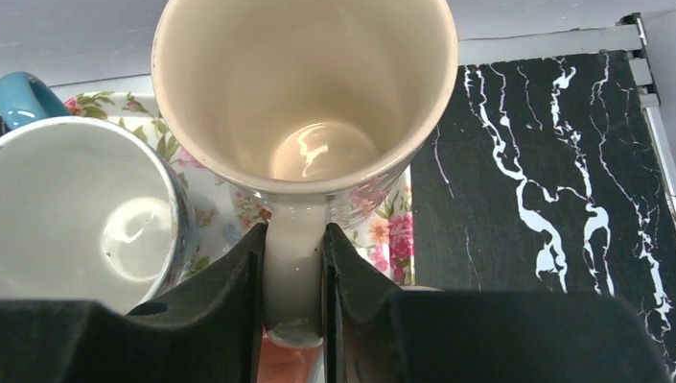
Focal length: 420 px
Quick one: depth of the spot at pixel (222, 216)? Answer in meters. roughly 0.250 meters
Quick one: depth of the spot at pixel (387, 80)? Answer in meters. roughly 0.156 meters
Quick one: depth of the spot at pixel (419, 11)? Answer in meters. roughly 0.126 meters
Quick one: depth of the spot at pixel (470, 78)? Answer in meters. roughly 0.296 meters
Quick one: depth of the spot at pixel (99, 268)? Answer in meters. roughly 0.231 meters
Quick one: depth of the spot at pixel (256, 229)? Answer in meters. roughly 0.134 meters
